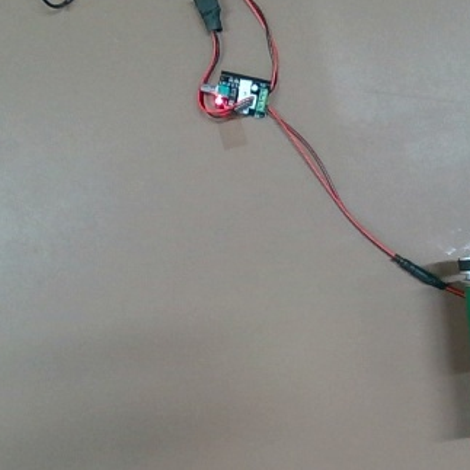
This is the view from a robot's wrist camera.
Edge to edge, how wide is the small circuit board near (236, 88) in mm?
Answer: 33
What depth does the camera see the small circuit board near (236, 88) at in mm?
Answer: 530
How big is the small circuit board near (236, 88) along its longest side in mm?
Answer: 48
